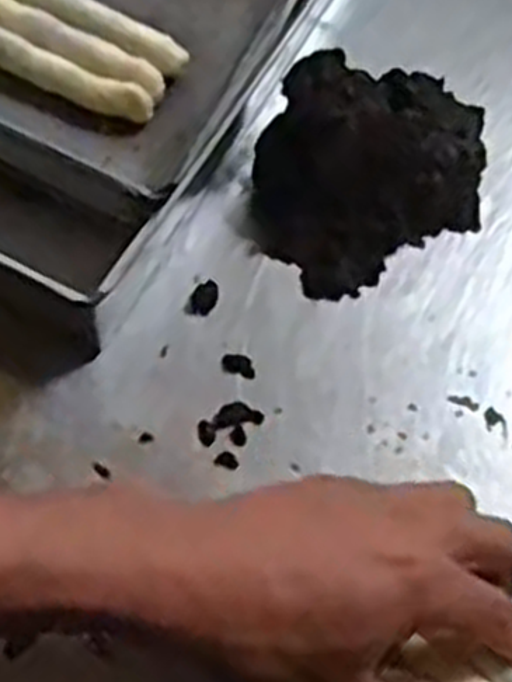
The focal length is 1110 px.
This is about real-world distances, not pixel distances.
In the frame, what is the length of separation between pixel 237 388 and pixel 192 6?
0.634 feet

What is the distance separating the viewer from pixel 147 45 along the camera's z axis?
51.9 cm

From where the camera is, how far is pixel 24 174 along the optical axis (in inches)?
19.30

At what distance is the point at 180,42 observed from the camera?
0.528m

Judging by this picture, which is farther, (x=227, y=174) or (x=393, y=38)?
(x=393, y=38)

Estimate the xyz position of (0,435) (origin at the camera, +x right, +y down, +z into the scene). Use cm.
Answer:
(-11.2, 4.1, 48.4)

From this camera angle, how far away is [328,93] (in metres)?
0.510

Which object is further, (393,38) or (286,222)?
(393,38)

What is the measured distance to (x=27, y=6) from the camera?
0.523 metres

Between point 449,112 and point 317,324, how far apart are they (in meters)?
0.119

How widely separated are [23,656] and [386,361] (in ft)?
0.654

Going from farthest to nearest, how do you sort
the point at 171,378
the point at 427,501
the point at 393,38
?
1. the point at 393,38
2. the point at 171,378
3. the point at 427,501

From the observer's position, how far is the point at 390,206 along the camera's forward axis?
1.720 ft

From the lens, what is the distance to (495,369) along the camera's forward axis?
0.507 metres

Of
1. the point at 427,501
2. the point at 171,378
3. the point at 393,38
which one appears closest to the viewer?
the point at 427,501

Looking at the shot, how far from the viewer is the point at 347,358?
0.503 meters

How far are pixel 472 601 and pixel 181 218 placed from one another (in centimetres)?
21.6

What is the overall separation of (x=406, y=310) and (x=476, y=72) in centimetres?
15.0

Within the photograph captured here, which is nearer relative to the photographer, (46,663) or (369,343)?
(46,663)

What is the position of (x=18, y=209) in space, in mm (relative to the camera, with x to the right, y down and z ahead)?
(-107, -59, 493)

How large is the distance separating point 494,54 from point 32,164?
0.258m

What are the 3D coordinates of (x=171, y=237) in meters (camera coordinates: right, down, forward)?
(-0.039, -0.048, 0.513)

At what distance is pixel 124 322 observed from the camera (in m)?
0.495
